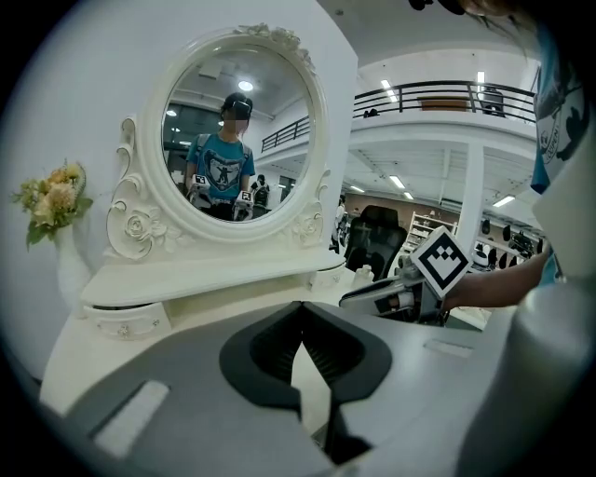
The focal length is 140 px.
point x=369, y=154-point x=285, y=197 closer to camera:
point x=285, y=197
point x=395, y=234 distance to camera:
42.3 in
nearest to cam (point x=308, y=300|point x=368, y=143):
point x=308, y=300
point x=316, y=288 depth from viewpoint:
17.3 in
point x=385, y=139 camera range:
77.1 in
point x=395, y=234 to point x=316, y=288 straight line:
39.9 in
